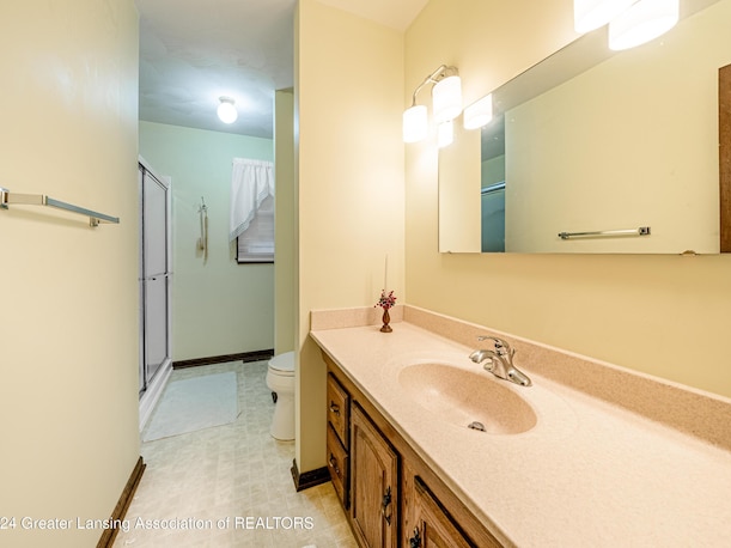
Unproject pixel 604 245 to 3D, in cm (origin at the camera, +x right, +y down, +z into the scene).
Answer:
(65, -8, 79)

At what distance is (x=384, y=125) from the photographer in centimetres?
162

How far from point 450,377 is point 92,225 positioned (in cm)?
146

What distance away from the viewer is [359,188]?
1564 millimetres

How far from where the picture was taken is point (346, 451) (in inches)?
46.2

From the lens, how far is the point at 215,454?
5.64ft

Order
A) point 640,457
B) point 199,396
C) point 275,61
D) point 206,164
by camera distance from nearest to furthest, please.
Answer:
1. point 640,457
2. point 275,61
3. point 199,396
4. point 206,164

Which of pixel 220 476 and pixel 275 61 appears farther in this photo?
pixel 275 61

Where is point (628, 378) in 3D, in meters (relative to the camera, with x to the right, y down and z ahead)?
(0.66, 0.26, 0.73)

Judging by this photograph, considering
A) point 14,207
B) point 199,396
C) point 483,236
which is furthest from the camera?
point 199,396

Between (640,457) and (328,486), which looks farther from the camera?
(328,486)

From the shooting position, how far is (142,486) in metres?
1.48

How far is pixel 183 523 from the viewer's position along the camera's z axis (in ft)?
4.17

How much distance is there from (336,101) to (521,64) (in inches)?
34.1

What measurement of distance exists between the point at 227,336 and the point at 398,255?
7.93 feet

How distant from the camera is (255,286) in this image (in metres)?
3.29

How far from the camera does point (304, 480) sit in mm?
1487

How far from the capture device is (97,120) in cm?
113

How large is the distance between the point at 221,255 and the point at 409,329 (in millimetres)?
2495

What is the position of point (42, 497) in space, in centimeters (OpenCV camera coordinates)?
(-91, 63, 80)

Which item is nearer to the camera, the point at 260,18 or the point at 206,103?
the point at 260,18

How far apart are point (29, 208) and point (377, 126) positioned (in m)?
1.43

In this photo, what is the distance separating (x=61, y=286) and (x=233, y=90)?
2.07 m
